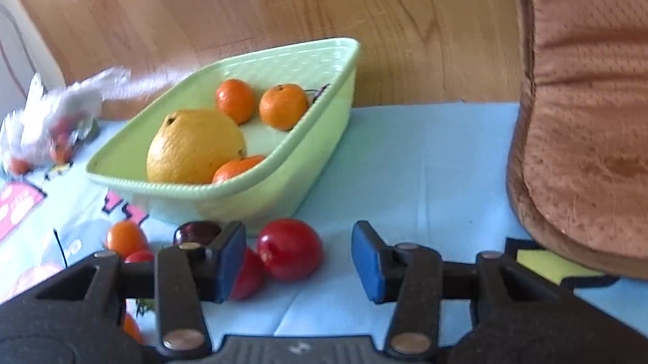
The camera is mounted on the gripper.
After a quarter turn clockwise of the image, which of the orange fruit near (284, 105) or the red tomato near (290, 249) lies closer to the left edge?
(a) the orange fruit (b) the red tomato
(b)
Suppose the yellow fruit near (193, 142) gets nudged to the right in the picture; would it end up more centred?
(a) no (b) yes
(b)
